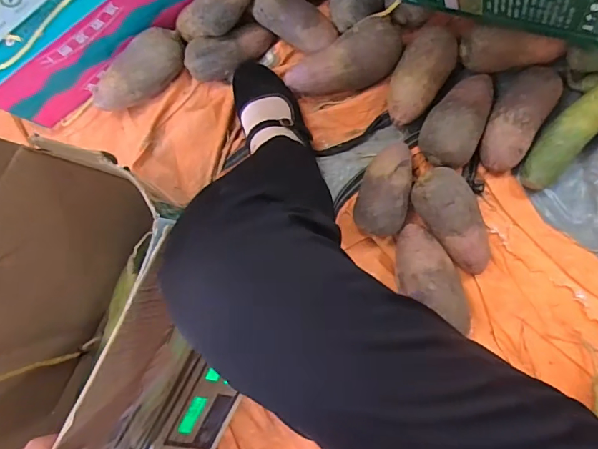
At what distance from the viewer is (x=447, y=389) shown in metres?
0.29

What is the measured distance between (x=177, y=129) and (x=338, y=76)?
271 mm

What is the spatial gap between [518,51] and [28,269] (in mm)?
638

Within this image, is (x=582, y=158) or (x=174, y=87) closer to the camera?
(x=582, y=158)

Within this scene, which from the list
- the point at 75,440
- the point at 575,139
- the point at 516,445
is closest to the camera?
the point at 516,445

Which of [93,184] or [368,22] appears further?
[368,22]

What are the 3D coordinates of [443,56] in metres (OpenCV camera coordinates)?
(0.195, -0.227, 0.604)

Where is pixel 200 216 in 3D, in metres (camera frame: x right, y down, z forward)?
(-0.063, -0.005, 0.286)

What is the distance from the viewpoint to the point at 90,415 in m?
0.34

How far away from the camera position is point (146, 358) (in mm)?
387

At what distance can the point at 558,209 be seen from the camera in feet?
2.05

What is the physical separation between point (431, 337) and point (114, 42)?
2.139 ft

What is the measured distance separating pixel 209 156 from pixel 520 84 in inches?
18.24

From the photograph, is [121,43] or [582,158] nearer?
[582,158]

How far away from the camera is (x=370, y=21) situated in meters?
0.61

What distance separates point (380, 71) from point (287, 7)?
16.3cm

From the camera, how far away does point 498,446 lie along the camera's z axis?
0.29m

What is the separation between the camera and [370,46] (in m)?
0.60

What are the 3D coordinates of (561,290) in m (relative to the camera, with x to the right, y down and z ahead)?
(0.358, 0.090, 0.607)

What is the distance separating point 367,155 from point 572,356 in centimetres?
39.2

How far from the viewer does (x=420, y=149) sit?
0.63 meters

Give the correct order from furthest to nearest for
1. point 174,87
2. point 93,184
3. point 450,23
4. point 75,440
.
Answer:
point 174,87
point 450,23
point 93,184
point 75,440

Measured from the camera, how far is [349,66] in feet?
2.03
